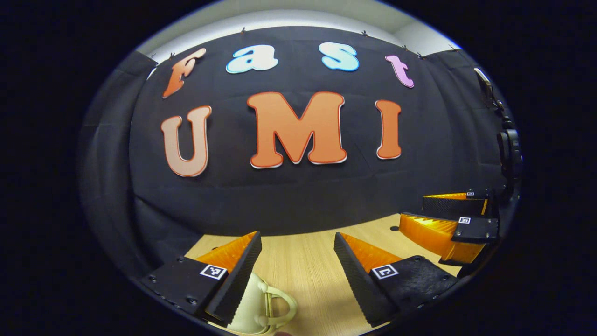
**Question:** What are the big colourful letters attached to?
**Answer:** A black curtain

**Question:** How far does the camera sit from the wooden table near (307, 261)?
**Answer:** 51.4 cm

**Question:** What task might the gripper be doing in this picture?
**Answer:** Possibly handling a pale mug

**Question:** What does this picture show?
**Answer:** A fisheye view from a gripper with black and orange fingers over a pale wooden table, with a pale mug near the fingers and colourful letters spelling "Fast UMI" on a black curtain behind.

